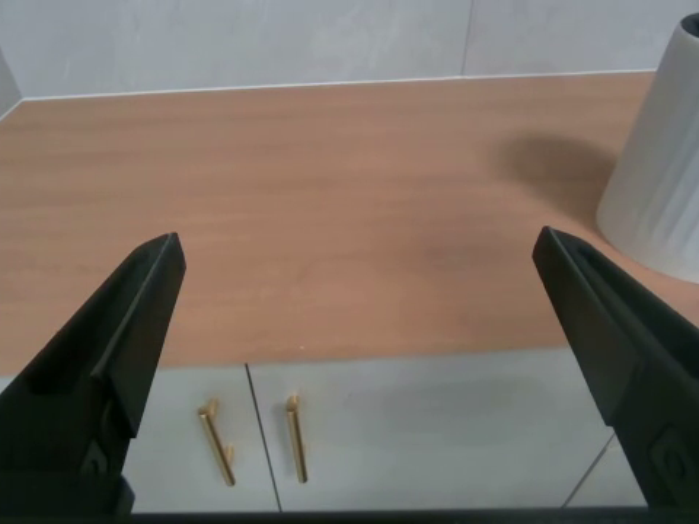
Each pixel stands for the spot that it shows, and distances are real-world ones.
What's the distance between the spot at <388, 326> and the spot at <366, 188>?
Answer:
8.7 in.
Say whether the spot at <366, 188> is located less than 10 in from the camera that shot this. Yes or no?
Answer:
No.
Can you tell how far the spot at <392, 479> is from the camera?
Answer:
22.5 in.
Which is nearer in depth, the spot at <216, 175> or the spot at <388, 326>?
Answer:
The spot at <388, 326>.
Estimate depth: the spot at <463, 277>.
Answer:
17.5 in.
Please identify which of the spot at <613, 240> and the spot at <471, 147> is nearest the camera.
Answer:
The spot at <613, 240>.
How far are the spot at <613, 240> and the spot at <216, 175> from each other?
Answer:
17.8 in.
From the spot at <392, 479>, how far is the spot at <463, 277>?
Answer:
11.3 in.
